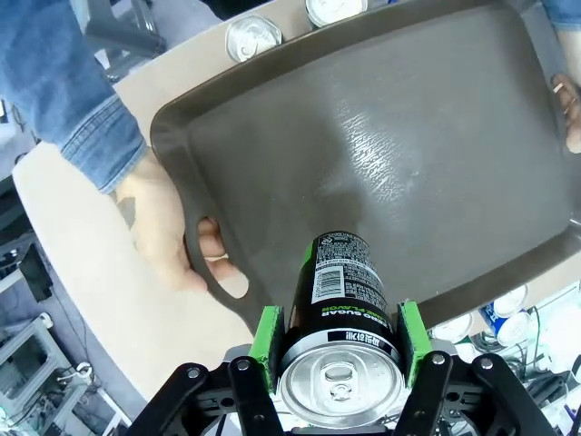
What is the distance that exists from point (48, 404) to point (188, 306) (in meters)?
2.313

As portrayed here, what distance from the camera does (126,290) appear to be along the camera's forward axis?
510 millimetres

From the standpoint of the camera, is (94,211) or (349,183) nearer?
(349,183)

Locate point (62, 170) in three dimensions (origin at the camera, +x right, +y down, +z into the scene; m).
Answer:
(-0.374, -0.084, 0.447)

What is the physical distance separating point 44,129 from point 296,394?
0.237 meters

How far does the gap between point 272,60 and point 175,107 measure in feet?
0.301

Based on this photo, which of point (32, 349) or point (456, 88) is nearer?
point (456, 88)

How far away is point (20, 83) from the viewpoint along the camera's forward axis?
16.0 cm

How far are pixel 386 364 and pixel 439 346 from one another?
0.022 meters

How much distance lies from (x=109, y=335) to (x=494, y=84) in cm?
72.8

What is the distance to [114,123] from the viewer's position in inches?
8.12

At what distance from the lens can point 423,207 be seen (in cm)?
31.5

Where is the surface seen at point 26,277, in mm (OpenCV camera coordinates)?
(-1645, 350, 1573)

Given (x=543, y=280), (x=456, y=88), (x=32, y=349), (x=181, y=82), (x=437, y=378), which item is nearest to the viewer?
(x=437, y=378)

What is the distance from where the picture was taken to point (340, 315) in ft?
0.410

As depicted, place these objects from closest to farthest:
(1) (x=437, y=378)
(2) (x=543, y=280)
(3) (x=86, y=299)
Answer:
(1) (x=437, y=378) < (2) (x=543, y=280) < (3) (x=86, y=299)

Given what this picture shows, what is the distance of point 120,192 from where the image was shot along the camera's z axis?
221 millimetres

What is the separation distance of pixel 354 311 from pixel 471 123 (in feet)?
0.861

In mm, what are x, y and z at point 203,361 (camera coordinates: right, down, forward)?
(-156, 255, 549)

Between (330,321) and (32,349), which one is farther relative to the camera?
(32,349)

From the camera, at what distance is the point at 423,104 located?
0.940 ft

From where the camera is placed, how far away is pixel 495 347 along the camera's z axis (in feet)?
2.106

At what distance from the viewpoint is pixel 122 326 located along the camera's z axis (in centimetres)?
54.0
